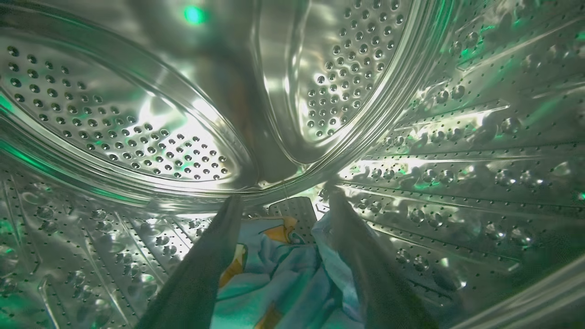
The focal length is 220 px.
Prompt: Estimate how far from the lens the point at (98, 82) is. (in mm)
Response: 233 millimeters

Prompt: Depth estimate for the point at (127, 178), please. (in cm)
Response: 30.3 centimeters

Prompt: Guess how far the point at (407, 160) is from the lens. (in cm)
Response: 25.7 centimeters

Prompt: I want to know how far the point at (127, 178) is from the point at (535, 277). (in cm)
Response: 42.6 centimeters

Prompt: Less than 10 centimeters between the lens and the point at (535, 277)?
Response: no

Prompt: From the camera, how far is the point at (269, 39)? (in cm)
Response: 22.8 centimeters

